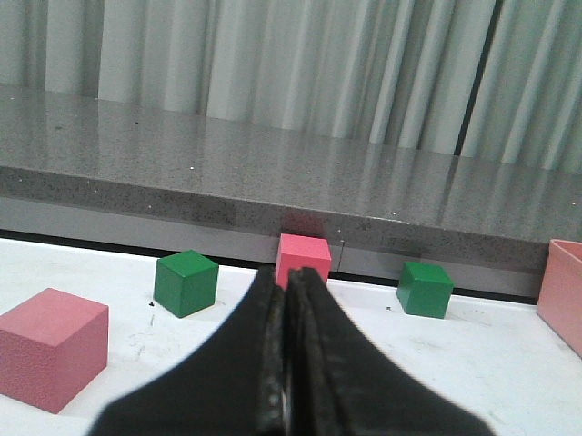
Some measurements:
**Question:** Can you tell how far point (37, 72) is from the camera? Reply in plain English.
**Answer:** It's 1148 mm away.

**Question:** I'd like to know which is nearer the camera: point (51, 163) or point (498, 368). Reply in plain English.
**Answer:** Point (498, 368) is closer.

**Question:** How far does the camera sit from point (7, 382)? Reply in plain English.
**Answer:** Close to 328 mm.

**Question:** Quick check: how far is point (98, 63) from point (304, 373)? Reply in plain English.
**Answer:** Somewhere around 1239 mm.

